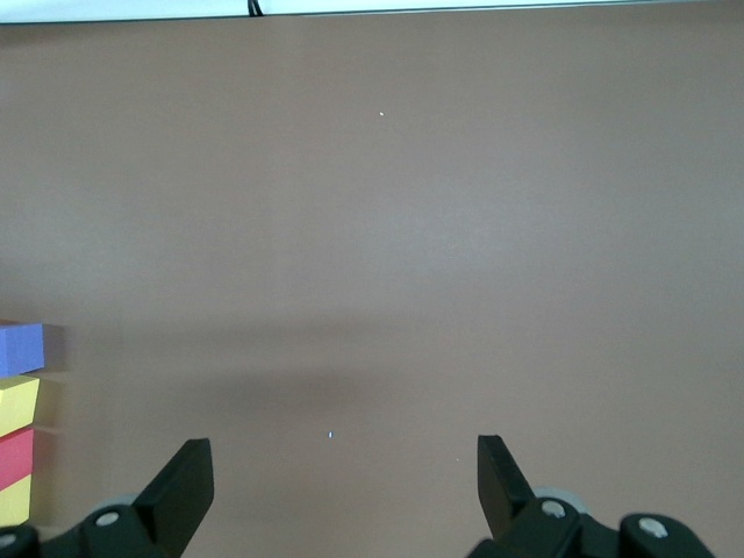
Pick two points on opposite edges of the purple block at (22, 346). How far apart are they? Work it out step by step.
Physical size ≈ 6.2 cm
Endpoints: (22, 324), (22, 373)
Size in the image = 373 - 324 = 49 px
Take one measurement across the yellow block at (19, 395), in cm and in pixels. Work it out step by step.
Physical size ≈ 6.8 cm
Endpoints: (19, 376), (19, 428)
Size in the image = 428 - 376 = 52 px
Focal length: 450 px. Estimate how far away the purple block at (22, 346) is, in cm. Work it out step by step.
Distance = focal length × physical size / size in the image = 450 × 6.2 / 49 = 56.9 cm
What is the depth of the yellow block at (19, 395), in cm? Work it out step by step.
Distance = focal length × physical size / size in the image = 450 × 6.8 / 52 = 58.8 cm
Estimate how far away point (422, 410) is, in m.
0.596
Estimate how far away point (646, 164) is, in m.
0.583
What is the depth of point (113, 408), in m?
0.604
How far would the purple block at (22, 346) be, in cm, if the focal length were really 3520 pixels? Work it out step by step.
Distance = focal length × physical size / size in the image = 3520 × 6.2 / 49 = 445.4 cm
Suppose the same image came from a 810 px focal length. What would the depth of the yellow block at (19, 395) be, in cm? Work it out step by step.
Distance = focal length × physical size / size in the image = 810 × 6.8 / 52 = 105.9 cm
